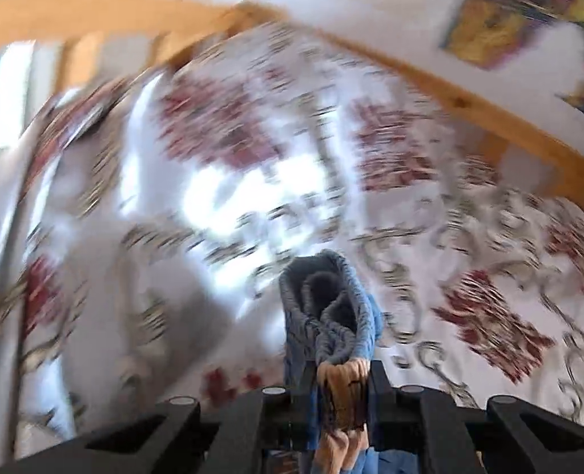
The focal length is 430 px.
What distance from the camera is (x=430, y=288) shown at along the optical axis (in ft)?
1.446

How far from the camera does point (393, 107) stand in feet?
2.036

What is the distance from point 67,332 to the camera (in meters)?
0.171

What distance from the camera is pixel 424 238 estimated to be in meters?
0.509

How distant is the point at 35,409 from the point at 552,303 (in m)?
0.607

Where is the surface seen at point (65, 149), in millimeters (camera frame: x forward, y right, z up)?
(248, -151, 60)

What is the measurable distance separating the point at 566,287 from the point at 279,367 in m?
0.473

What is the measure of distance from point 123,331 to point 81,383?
38mm

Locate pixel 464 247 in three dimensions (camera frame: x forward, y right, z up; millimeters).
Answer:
(513, 222, -12)

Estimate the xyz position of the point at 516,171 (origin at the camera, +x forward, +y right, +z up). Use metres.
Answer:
(0.787, 0.463, 0.145)

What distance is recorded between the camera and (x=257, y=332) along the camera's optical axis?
0.289 m

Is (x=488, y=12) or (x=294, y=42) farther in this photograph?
(x=488, y=12)

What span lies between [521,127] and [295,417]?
2.753 feet

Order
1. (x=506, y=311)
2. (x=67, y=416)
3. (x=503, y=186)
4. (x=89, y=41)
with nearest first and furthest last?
(x=67, y=416), (x=89, y=41), (x=506, y=311), (x=503, y=186)

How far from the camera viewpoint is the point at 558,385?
0.357m

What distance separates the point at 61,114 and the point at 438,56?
2.442 feet

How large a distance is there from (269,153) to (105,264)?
22.3 centimetres

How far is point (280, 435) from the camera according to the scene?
0.092 meters

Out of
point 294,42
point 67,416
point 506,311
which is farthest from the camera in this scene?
point 294,42

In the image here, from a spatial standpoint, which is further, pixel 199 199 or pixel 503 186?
pixel 503 186

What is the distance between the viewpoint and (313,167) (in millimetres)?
449

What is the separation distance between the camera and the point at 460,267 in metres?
0.506

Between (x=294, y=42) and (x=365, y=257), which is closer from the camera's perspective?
(x=365, y=257)
